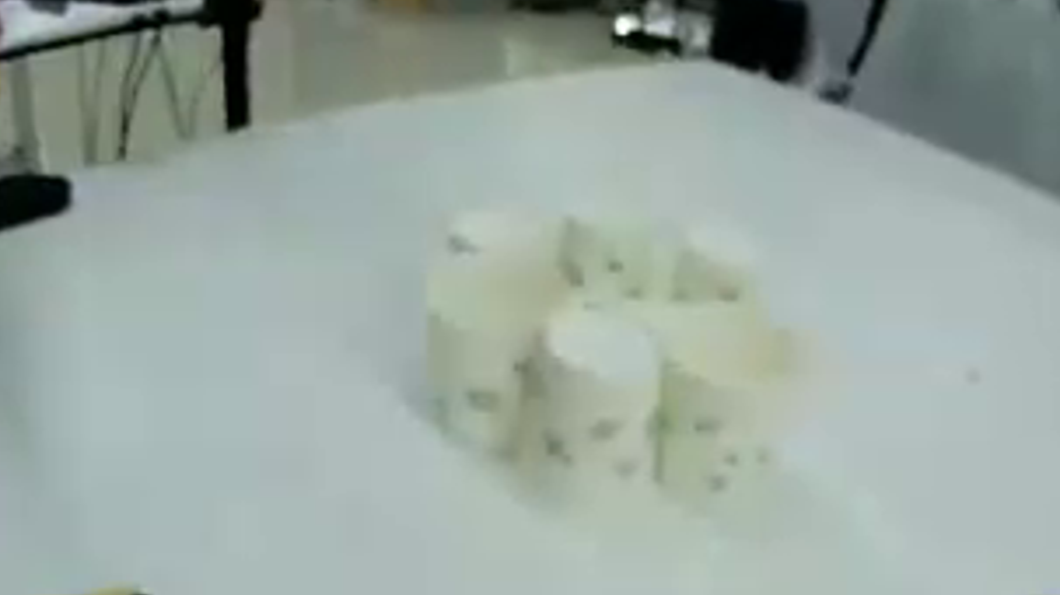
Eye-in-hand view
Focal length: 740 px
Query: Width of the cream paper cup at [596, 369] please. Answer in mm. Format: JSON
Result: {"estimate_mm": 56}
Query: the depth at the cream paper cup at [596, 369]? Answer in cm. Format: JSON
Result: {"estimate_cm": 32}
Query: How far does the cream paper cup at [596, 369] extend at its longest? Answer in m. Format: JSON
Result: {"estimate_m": 0.09}
